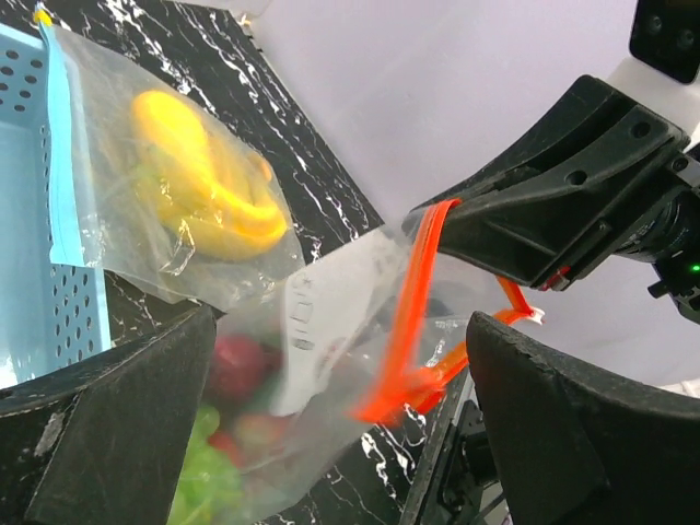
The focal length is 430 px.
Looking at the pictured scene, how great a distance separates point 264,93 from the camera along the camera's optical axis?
68.6 cm

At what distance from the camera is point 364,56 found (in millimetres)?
747

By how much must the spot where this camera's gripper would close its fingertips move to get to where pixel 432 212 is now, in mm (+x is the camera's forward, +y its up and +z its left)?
(45, 43, -43)

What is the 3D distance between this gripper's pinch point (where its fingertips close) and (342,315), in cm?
4.2

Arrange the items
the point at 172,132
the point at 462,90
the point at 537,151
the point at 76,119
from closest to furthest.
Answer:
the point at 537,151 < the point at 76,119 < the point at 172,132 < the point at 462,90

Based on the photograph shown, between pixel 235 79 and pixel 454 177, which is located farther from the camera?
pixel 454 177

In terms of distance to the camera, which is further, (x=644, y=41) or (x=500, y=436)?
(x=644, y=41)

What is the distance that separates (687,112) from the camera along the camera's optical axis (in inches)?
7.67

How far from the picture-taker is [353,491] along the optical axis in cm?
43.1

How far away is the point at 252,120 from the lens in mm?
624

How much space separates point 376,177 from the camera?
0.81 meters

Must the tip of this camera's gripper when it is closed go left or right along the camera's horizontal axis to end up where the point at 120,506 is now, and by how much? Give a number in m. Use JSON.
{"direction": "left", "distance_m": 0.044}

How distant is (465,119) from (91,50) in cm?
55.0

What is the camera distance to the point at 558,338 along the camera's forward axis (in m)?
0.77

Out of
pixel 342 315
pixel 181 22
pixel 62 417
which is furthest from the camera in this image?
pixel 181 22

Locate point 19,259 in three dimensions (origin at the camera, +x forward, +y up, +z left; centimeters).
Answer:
(31.1, 0.4, 23.7)

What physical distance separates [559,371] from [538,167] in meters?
0.15

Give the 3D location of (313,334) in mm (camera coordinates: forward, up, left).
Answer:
(190, -30, 13)

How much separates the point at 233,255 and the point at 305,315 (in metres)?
0.24

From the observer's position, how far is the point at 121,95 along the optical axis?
36.6cm

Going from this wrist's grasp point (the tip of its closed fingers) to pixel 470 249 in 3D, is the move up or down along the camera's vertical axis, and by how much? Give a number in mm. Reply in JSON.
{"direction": "up", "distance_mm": 27}

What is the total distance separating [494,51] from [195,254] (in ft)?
1.87

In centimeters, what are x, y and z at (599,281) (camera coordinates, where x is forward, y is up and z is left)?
(70.6, -2.7, -42.9)

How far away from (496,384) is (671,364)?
0.78 meters

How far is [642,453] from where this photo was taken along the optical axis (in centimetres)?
6.1

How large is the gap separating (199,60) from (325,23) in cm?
27.5

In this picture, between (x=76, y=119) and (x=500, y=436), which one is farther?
(x=76, y=119)
